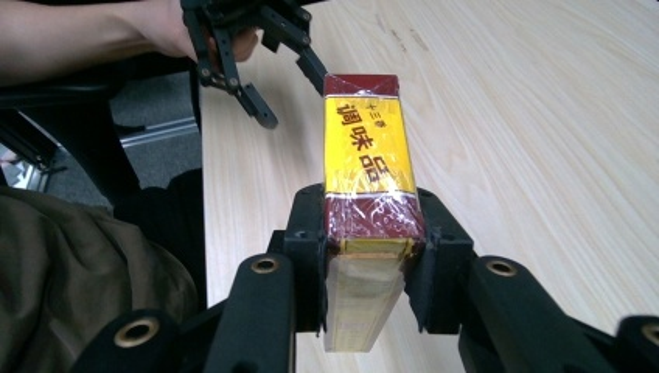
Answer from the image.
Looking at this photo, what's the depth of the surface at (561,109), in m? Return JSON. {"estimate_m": 0.349}
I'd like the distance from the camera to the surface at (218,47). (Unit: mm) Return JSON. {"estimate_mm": 273}
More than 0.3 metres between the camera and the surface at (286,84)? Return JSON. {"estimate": true}
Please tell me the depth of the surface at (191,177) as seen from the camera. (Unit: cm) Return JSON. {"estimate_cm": 47.6}
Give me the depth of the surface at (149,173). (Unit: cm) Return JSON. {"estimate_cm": 116.4}
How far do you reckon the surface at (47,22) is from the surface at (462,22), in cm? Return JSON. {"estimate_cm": 48.3}
